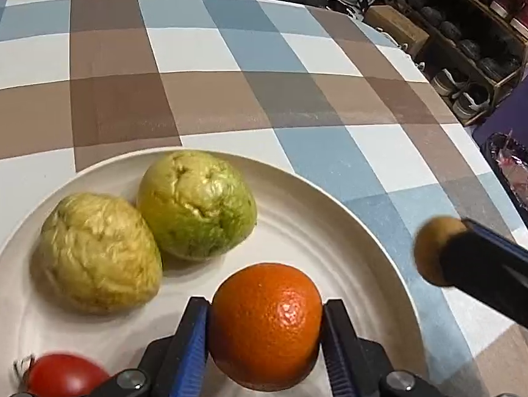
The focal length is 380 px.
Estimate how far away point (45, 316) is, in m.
0.15
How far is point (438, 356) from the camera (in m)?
0.21
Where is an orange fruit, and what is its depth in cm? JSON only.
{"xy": [267, 311], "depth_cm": 10.5}
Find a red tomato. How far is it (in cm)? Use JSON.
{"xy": [57, 377], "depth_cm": 11.7}
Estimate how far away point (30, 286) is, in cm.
14.9
